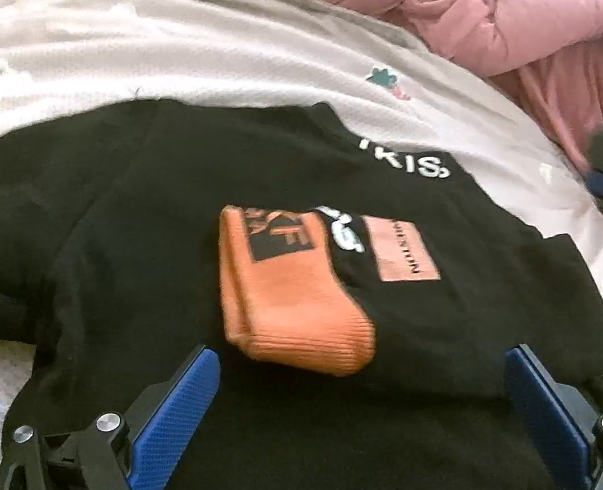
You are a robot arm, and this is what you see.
[request] How far is point (62, 214) from where the picture was taken?
(A) 203 mm (B) 114 mm (C) 64 mm
[reply] B
[request] Q: distance between the black sweatshirt @ (257, 461) and point (62, 214)?
(A) 116 mm (B) 202 mm
[reply] A
[request] How far is point (499, 268) from where the picture was taken?
(A) 112 mm (B) 79 mm (C) 159 mm (D) 226 mm
[reply] D
[request] How far apart, point to point, are point (151, 391) and point (155, 474)?
(A) 24 mm (B) 14 mm
[reply] A
[request] Could you tell me how far apart point (294, 69) and point (473, 194) really are?
(A) 198 mm (B) 326 mm (C) 537 mm (D) 120 mm
[reply] A
[request] Compare the depth of point (294, 69) and point (151, 391). Which is farther?
(A) point (294, 69) (B) point (151, 391)
[reply] A
[request] Which of point (155, 474) and point (511, 359) is at the greater distance from the camera?
(A) point (155, 474) (B) point (511, 359)
[reply] B
[request] Tell me the distance between point (499, 268) and point (511, 359).
(A) 157 mm (B) 565 mm (C) 83 mm (D) 298 mm
[reply] A
